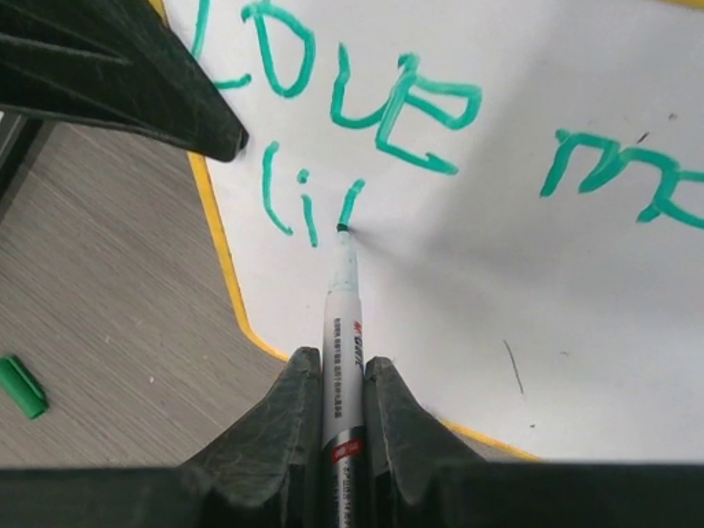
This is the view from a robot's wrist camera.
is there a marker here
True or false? True
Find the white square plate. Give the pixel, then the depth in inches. Not visible
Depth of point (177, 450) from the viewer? Roughly 12.9 inches
